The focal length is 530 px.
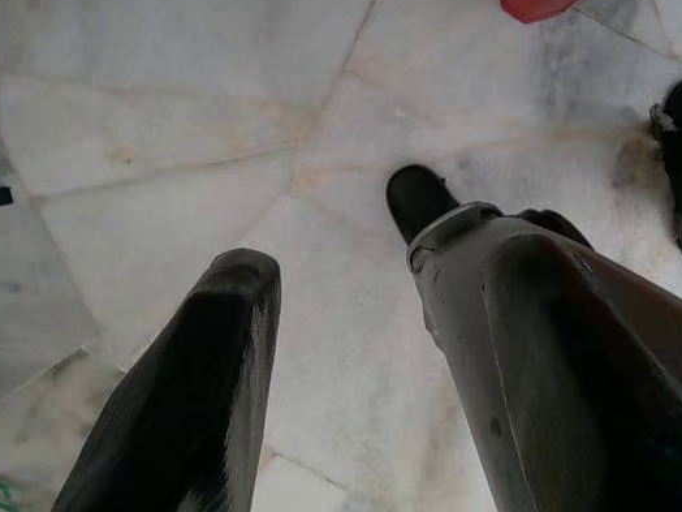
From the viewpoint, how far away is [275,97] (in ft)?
1.973

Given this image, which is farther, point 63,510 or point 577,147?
point 577,147

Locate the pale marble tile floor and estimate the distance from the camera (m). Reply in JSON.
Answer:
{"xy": [185, 98], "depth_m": 0.607}

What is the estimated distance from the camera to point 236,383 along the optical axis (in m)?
0.064

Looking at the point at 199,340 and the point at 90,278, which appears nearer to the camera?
the point at 199,340

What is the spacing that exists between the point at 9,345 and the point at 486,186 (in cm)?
63.7

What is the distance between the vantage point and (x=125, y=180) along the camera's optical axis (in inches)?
24.91

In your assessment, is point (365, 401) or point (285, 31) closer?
point (285, 31)

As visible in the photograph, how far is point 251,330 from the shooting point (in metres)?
0.073

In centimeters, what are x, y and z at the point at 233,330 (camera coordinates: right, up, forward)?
(-1.4, -1.0, 6.9)

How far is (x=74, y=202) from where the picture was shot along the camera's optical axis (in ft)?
2.111

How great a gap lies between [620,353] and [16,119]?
724 millimetres

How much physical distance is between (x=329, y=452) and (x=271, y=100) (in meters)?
0.440

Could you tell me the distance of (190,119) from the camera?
61.2 cm

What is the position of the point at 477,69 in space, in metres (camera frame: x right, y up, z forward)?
(0.151, 0.207, 0.583)

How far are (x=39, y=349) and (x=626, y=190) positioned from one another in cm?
74.8

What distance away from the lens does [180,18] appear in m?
0.589

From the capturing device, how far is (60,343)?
2.254 ft
